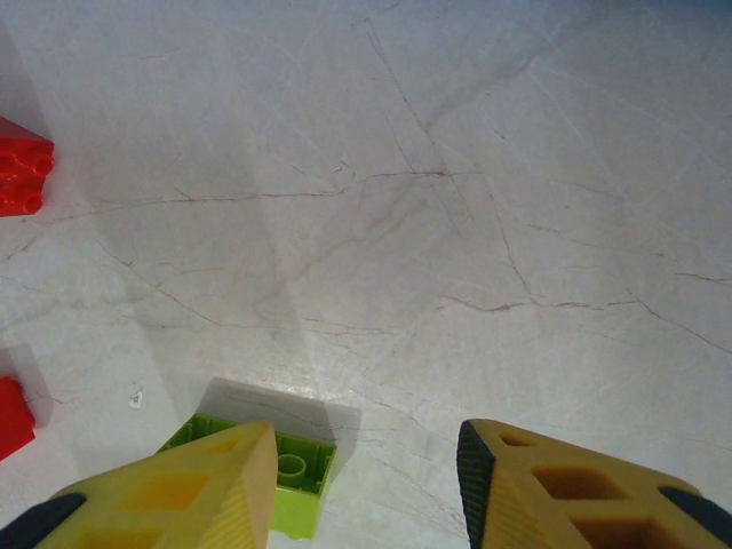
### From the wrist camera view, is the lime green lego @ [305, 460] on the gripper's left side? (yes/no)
Yes

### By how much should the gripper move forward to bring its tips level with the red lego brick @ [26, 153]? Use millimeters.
101 mm

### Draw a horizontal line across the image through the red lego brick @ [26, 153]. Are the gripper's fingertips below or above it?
Below

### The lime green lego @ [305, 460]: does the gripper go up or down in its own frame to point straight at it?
Down

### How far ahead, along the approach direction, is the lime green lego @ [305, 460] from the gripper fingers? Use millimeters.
60 mm

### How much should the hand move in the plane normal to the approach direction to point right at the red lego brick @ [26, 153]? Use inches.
5.0 in left and 1.6 in up

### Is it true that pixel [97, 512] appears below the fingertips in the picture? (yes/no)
Yes

